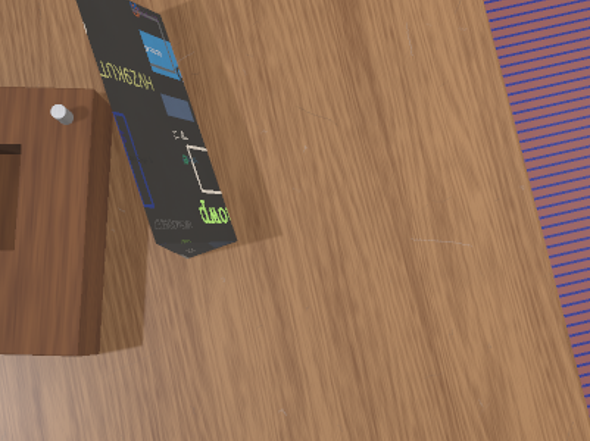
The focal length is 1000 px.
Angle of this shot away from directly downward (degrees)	7
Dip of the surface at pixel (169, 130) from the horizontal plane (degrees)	73
